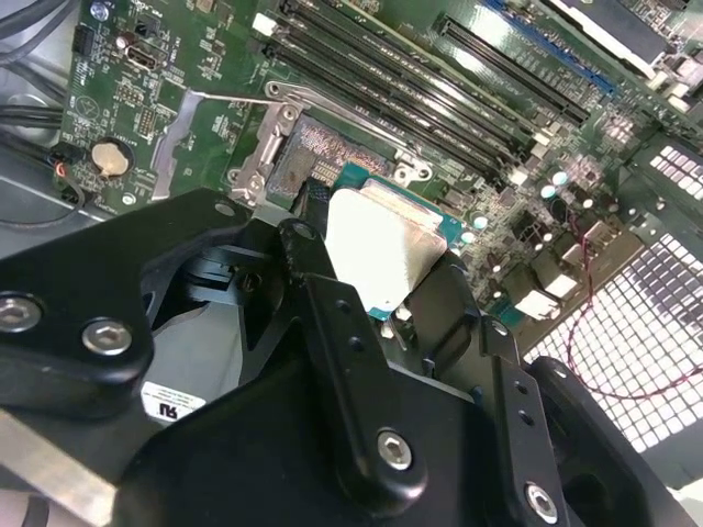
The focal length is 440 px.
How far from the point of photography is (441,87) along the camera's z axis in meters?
0.220

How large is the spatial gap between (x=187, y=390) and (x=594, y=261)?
0.787ft

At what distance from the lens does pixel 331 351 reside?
0.074 meters

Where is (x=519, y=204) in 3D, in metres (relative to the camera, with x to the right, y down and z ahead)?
(0.101, -0.034, 0.260)

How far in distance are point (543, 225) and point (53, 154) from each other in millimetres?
282

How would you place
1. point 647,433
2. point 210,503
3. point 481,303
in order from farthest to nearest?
1. point 481,303
2. point 647,433
3. point 210,503

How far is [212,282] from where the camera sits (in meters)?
0.103

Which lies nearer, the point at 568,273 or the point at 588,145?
the point at 588,145

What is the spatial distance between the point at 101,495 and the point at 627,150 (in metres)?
0.277

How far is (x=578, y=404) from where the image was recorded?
10.3cm

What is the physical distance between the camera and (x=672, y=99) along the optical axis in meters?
0.159

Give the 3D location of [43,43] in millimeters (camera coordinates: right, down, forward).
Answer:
(-161, -115, 227)

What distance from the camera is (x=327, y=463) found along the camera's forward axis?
0.208 ft

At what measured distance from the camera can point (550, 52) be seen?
20.7 cm

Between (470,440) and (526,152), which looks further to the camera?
(526,152)

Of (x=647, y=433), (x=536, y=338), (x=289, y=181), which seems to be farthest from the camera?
(x=536, y=338)

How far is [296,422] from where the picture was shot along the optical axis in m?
0.067

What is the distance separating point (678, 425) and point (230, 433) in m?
0.203

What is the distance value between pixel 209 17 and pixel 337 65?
0.213 ft

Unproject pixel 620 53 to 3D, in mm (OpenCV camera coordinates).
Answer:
(93, -72, 149)

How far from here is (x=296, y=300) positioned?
0.292 ft

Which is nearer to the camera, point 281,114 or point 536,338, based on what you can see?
point 281,114
